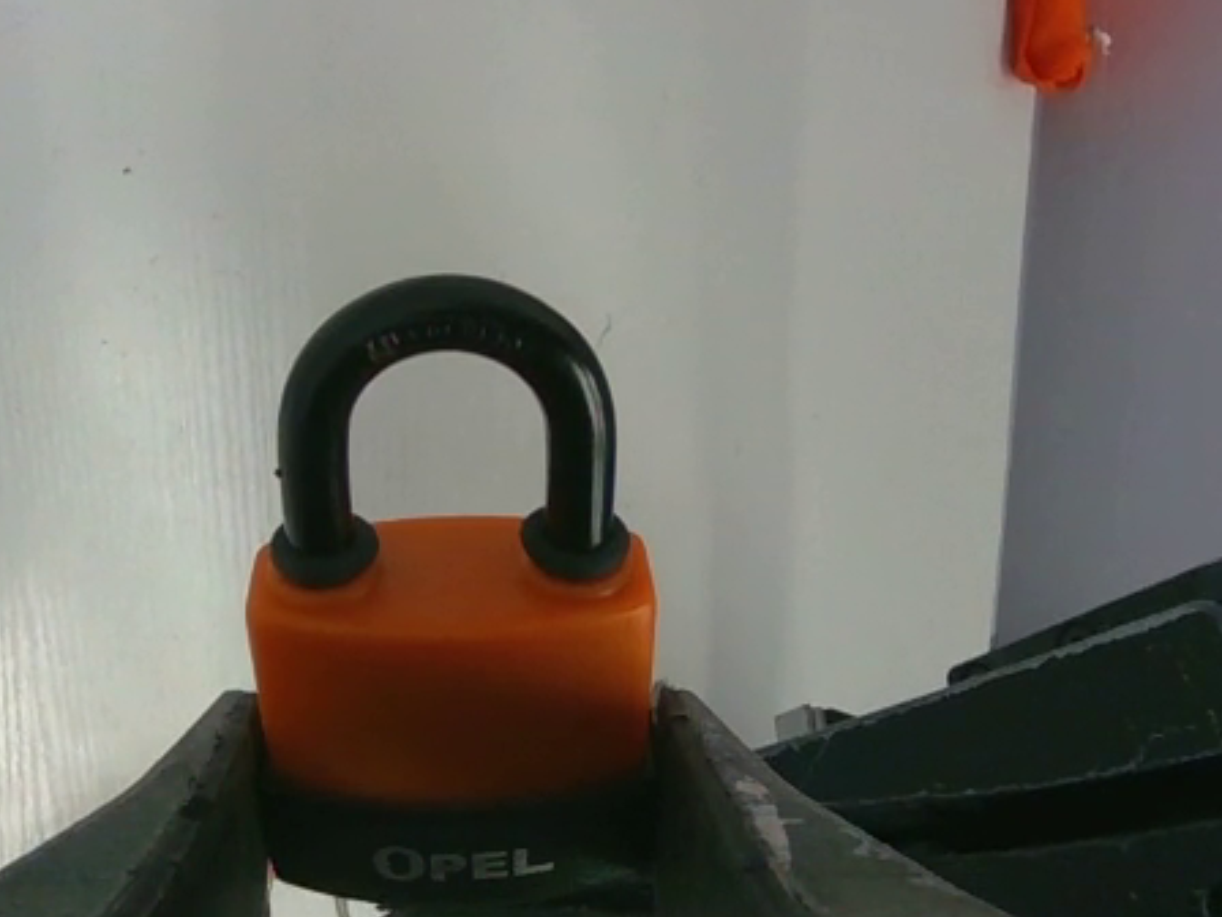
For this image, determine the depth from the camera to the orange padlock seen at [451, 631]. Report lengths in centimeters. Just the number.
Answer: 11.6
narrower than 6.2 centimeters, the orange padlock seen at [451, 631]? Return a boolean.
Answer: true
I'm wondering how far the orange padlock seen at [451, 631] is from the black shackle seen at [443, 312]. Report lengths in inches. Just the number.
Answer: 1.2
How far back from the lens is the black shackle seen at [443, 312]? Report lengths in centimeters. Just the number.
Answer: 10.2
